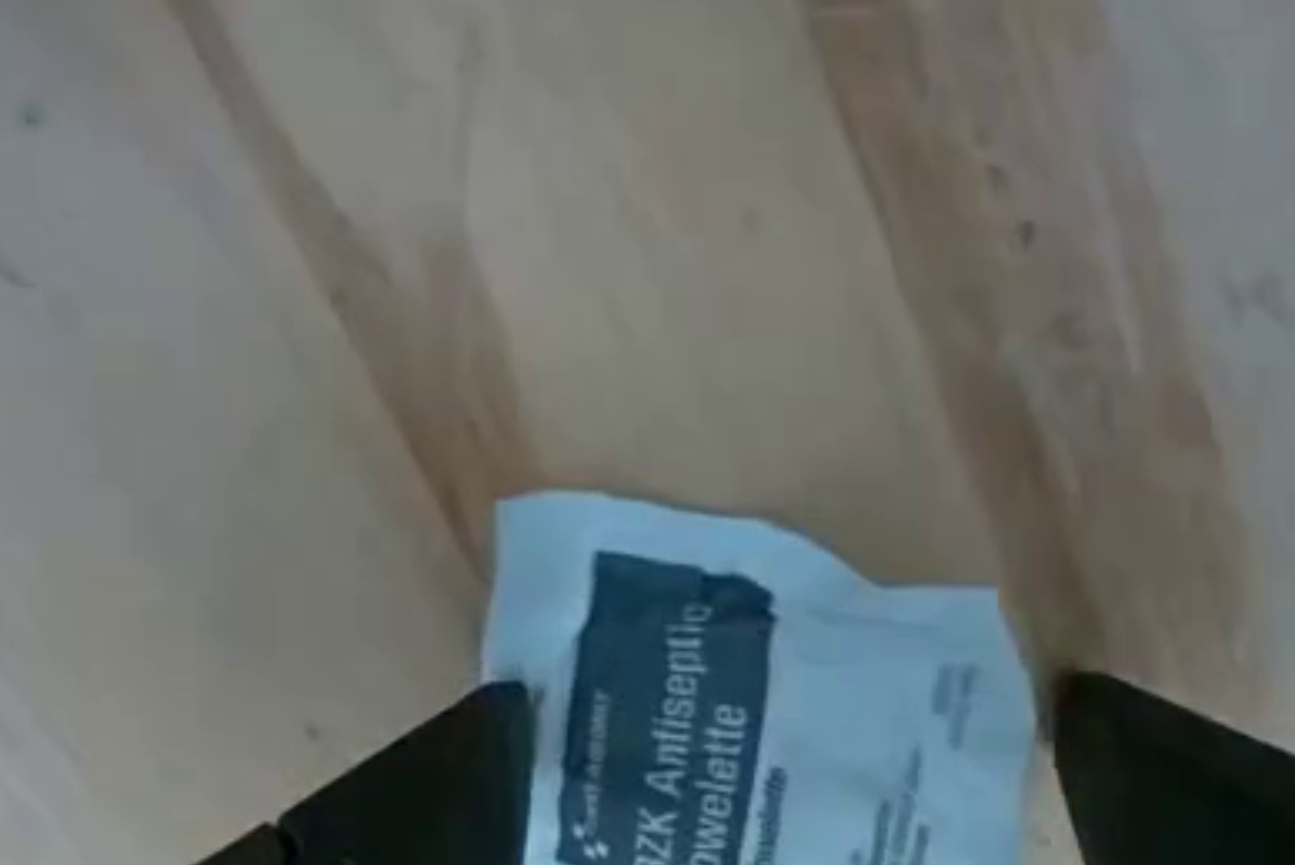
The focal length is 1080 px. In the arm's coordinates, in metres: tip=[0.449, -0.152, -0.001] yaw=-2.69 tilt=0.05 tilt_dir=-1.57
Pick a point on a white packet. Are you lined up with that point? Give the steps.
White packet: pixel (786, 709)
Going straight down, the gripper lands at: (786, 713)
Error right in the image ~ 0.000 m
Error up in the image ~ 0.004 m
Image right, in the arm's axes = (cos(yaw), sin(yaw)) = (cos(-2.69), sin(-2.69)) = (-0.900, -0.436)
Image up, in the arm's axes = (-sin(yaw), cos(yaw)) = (0.436, -0.900)
Move = error right * image right + error up * image up = 0.000 * (-0.900, -0.436) + 0.004 * (0.436, -0.900) = (0.002, -0.004) m
Target = tip + move = (0.449, -0.152) + (0.002, -0.004) = (0.451, -0.156) m
Length of the move = sqrt(0.002**2 + (-0.004)**2) = 0.004 m
Lined up (within 0.02 m)? 0.004 < 0.02, so yes
